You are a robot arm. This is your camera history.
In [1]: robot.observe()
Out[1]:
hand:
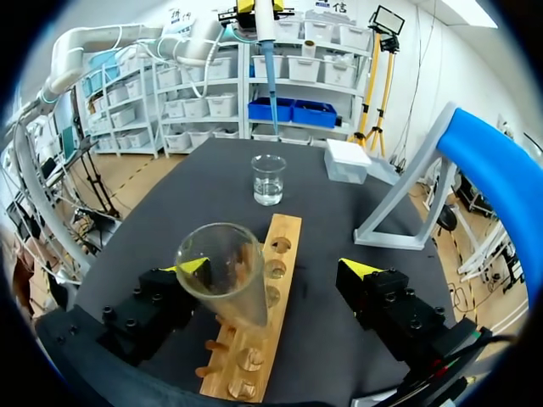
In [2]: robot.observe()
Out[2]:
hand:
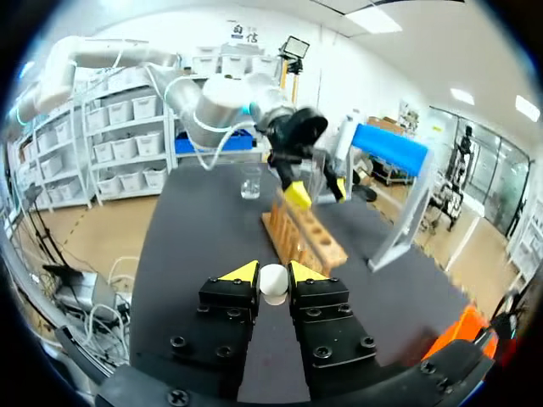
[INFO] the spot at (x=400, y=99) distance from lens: 297 cm
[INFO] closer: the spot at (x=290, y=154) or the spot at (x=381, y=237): the spot at (x=290, y=154)
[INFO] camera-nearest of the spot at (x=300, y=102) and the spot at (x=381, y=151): the spot at (x=381, y=151)
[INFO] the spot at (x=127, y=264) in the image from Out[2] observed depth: 99 cm
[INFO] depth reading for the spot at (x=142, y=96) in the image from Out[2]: 150 cm
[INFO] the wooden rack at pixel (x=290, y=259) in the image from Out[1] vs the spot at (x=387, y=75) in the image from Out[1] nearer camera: the wooden rack at pixel (x=290, y=259) in the image from Out[1]
